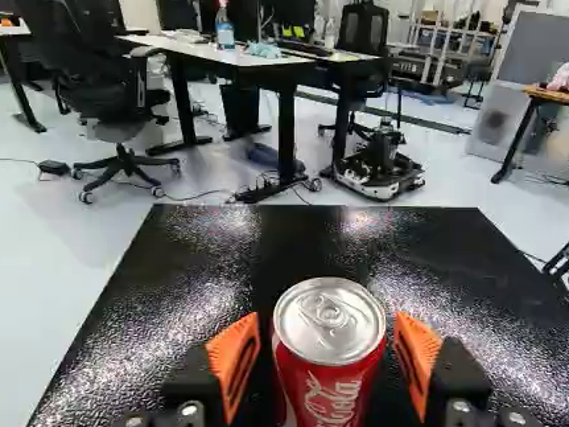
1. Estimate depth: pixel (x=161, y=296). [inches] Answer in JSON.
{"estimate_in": 11.5}
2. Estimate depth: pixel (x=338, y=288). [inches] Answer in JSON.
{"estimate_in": 6.5}
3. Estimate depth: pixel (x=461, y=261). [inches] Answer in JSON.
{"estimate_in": 13.6}
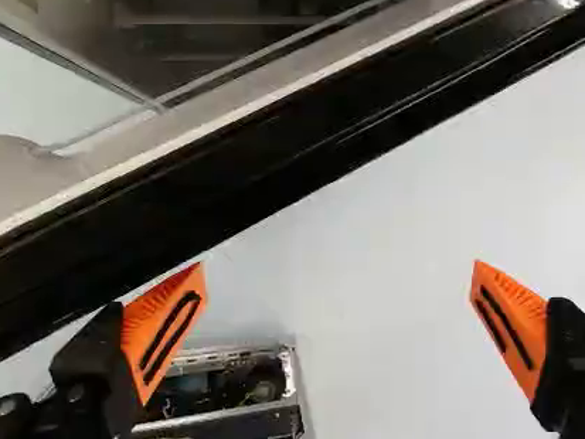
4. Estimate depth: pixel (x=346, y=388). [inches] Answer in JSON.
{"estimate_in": 40.7}
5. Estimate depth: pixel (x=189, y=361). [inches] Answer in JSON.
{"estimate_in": 36.4}
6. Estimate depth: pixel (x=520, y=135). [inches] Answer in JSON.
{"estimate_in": 38.0}
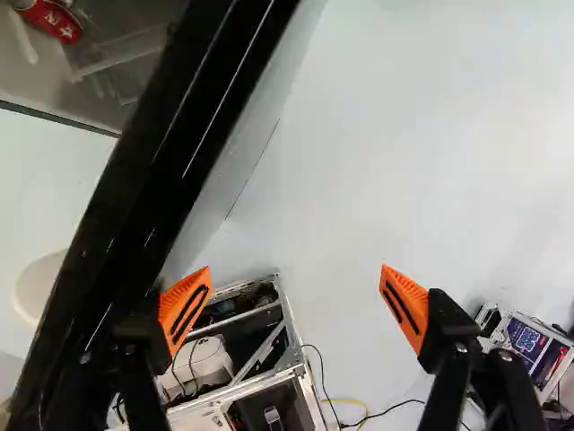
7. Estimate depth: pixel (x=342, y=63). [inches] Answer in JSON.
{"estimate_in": 33.3}
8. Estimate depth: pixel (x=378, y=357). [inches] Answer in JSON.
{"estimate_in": 46.5}
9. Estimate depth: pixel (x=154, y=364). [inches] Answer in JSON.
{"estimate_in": 4.4}
